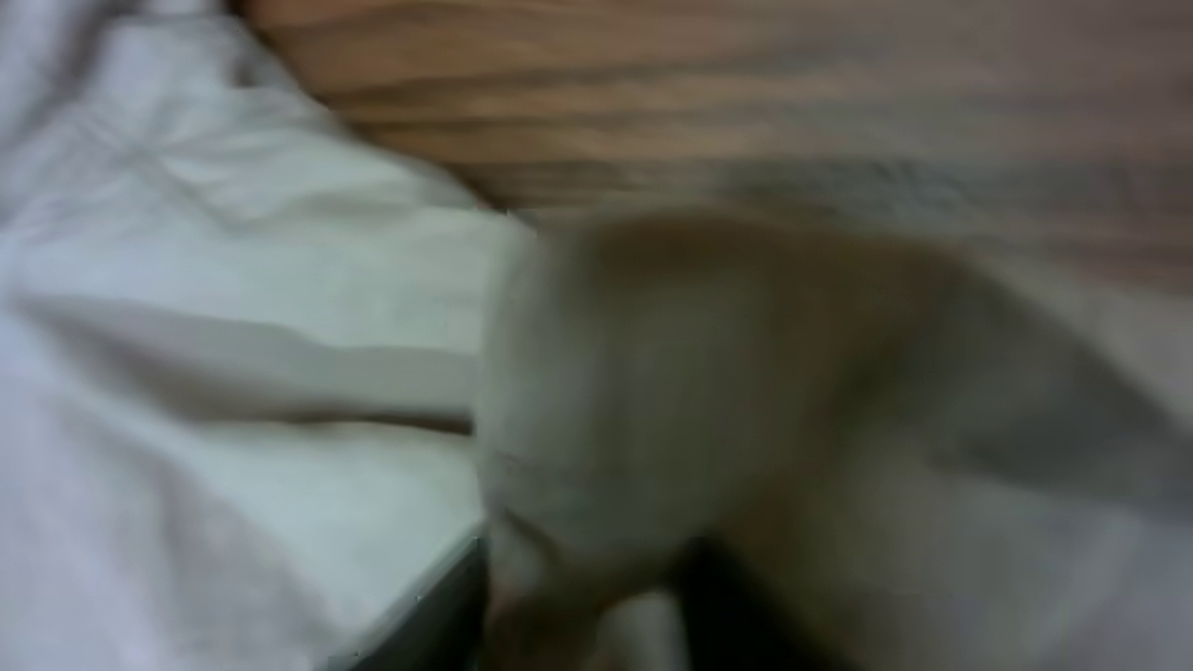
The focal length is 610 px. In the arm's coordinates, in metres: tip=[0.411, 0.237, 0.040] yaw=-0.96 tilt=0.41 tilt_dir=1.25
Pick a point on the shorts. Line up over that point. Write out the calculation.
Shorts: at (634, 373)
Going straight down, the gripper lands at: (589, 555)
Offset right in the picture ≈ 0.001 m
Offset up in the picture ≈ 0.025 m
Picture right, in the arm's axes = (cos(yaw), sin(yaw)) = (cos(-0.96), sin(-0.96)) = (0.574, -0.819)
Picture up, in the arm's axes = (-sin(yaw), cos(yaw)) = (0.819, 0.574)
Move = offset right × picture right + offset up × picture up = 0.001 × (0.574, -0.819) + 0.025 × (0.819, 0.574) = (0.021, 0.014) m
New position = tip + move = (0.411, 0.237) + (0.021, 0.014) = (0.432, 0.251) m
Distance to move = √(0.021² + 0.014²) = 0.025 m
Lined up already (within 0.02 m)? 0.025 ≥ 0.02, so no
